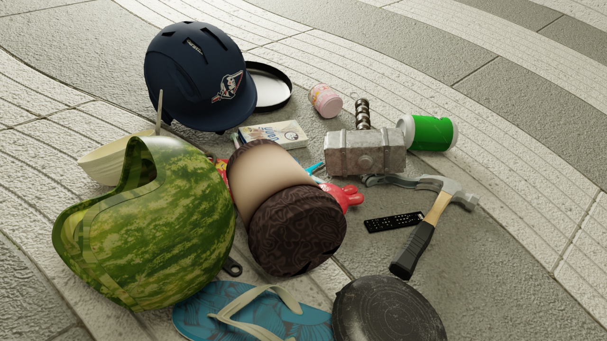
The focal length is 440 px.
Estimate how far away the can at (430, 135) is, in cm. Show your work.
Opposite edges: (396, 127), (458, 131)
True size across the line of sight ~ 15.7 cm
Size in pixels = sqrt((458 - 396)**2 + (131 - 127)**2) = 62 px
Depth = focal length * true size / size in pixels = 440 * 15.7 / 62 = 111.4 cm
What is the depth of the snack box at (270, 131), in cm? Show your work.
Opposite edges: (241, 140), (304, 132)
True size across the line of sight ~ 15.1 cm
Size in pixels = sqrt((304 - 241)**2 + (140 - 132)**2) = 64 px
Depth = focal length * true size / size in pixels = 440 * 15.1 / 64 = 103.8 cm
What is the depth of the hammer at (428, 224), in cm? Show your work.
Opposite edges: (463, 189), (389, 270)
True size across the line of sight ~ 22.3 cm
Size in pixels = sqrt((463 - 389)**2 + (270 - 189)**2) = 110 px
Depth = focal length * true size / size in pixels = 440 * 22.3 / 110 = 89.2 cm
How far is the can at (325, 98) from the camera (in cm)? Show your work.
Opposite edges: (313, 86), (338, 114)
True size across the line of sight ~ 9.8 cm
Size in pixels = sqrt((338 - 313)**2 + (114 - 86)**2) = 38 px
Depth = focal length * true size / size in pixels = 440 * 9.8 / 38 = 113.5 cm
